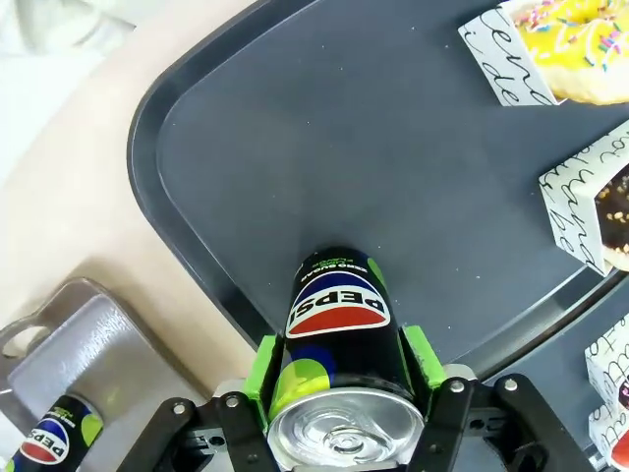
**Question:** depth of the donut boxes located at x=580, y=210
**Answer:** about 5.9 inches

**Question:** If I drew a straight line from the spot at x=51, y=66 to the donut boxes located at x=580, y=210, how long would it be?
**Answer:** about 12.7 inches

**Question:** Okay, the spot at x=513, y=420 versus the spot at x=112, y=408: which one's closer to the camera?
**Answer:** the spot at x=513, y=420

**Question:** Is the camera more than 6 inches away from the spot at x=504, y=412? Yes or no?
**Answer:** no

**Question:** From the camera, how far is the spot at x=60, y=265?
**Answer:** about 8.1 inches

**Question:** For the spot at x=170, y=274 and the spot at x=151, y=152, which is farther from the camera?
**Answer:** the spot at x=170, y=274

**Question:** Next, the distance between the spot at x=151, y=152 and the spot at x=513, y=420.
**Answer:** about 8.1 inches

**Question:** i need the depth for the spot at x=51, y=66
**Answer:** about 6.1 inches

